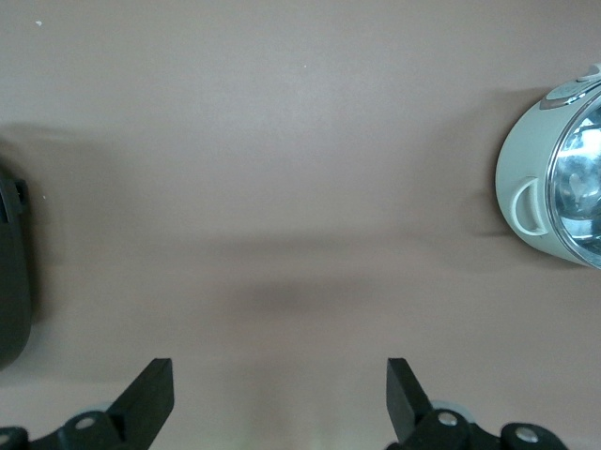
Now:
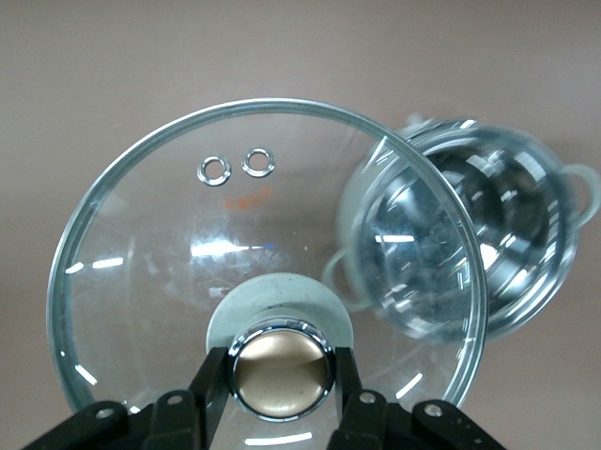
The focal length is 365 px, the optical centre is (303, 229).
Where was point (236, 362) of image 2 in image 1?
moved
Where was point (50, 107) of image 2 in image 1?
[245, 44]
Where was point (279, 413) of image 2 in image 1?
out of view
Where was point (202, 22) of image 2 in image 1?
out of view
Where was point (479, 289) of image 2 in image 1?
out of view
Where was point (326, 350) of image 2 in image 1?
moved
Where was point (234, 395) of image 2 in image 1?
moved
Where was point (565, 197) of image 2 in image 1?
out of view
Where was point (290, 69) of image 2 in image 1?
[467, 24]
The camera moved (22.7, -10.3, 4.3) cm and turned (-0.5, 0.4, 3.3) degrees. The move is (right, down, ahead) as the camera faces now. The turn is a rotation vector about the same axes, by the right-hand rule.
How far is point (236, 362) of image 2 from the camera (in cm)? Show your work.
Same point in image 1: it moved, so can't triangulate
Depth ≈ 14.8 cm
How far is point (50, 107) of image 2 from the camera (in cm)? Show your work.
Same point in image 1: (245, 44)
Lens distortion: small
With the camera's turn undone = (245, 44) rotated by (0.5, -0.4, -3.3) degrees = (231, 43)
Disparity in x = 231 − 50 = 181 px
Pixels from centre = 231 − 303 = -72 px
Depth = (focal length × move right − pixels from centre × move ahead) / disparity = (365 × 22.7 − (-72) × 4.3) / 181 = (8285.5 − (-309.6)) / 181 = 8595.1 / 181 = 47.5 cm
